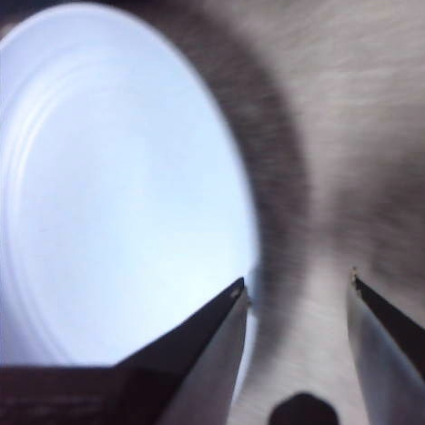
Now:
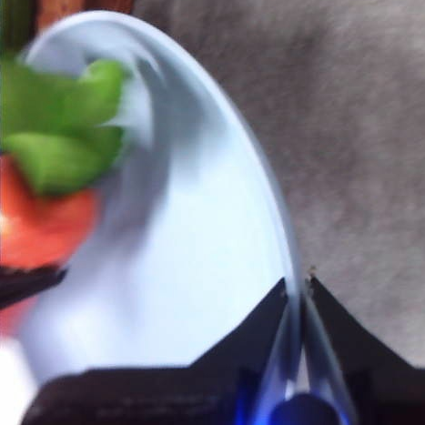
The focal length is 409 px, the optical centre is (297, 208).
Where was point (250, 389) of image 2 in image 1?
on the gripper
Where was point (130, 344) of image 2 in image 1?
out of view
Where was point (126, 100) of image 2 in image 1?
out of view
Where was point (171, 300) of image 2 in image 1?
out of view
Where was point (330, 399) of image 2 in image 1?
on the gripper
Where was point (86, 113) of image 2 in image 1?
out of view
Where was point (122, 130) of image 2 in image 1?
out of view
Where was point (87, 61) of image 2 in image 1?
out of view
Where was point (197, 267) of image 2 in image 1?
out of view
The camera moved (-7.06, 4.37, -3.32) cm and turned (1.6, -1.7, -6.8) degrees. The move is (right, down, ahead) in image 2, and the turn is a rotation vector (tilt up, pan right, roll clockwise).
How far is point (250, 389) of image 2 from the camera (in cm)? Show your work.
Same point in image 1: it moves with the camera, so can't triangulate
Depth by eye ≈ 6.8 cm
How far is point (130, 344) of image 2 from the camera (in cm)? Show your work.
Same point in image 1: out of view, so can't triangulate
Depth by eye ≈ 18.0 cm
